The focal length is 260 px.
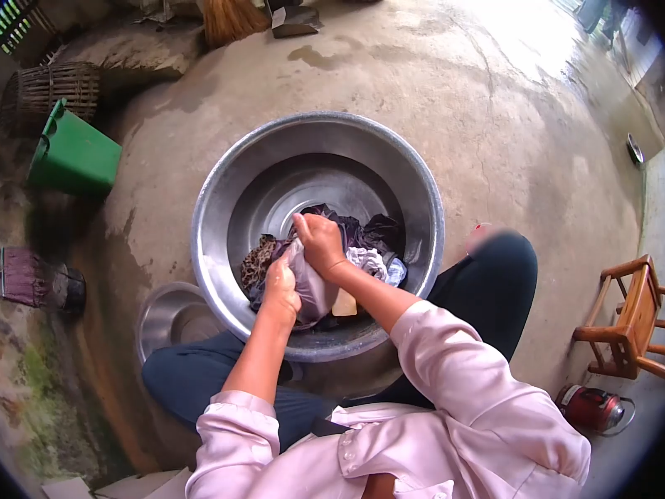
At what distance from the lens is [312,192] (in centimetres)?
78.8

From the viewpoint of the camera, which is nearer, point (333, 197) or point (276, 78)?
point (333, 197)

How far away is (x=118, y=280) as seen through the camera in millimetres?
800

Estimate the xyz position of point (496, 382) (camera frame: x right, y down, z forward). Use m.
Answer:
(0.177, 0.145, 0.206)

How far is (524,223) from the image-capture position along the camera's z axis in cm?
72.8

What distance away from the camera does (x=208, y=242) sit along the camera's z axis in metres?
0.661

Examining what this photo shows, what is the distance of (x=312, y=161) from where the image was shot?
79.5 centimetres

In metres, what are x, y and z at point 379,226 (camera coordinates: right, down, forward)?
(0.137, -0.066, 0.734)

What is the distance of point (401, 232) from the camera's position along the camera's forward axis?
28.16 inches

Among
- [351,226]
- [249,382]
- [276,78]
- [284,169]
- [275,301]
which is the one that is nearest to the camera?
[249,382]

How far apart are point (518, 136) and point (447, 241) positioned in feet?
2.031

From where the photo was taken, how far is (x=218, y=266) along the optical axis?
670 millimetres

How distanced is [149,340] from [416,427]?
0.884 metres

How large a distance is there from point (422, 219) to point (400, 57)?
84.6 cm

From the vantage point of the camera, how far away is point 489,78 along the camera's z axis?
85.8cm

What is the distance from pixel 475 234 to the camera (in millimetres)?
691

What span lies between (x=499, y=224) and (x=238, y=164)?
854 millimetres

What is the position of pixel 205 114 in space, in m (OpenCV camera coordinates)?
(-0.585, -0.619, 0.960)

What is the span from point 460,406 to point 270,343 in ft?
0.900

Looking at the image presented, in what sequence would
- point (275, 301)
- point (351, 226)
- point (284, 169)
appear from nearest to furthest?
1. point (275, 301)
2. point (351, 226)
3. point (284, 169)

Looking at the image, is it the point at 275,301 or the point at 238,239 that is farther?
the point at 238,239

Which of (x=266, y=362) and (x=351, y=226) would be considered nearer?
(x=266, y=362)

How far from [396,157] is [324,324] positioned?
1.548 feet
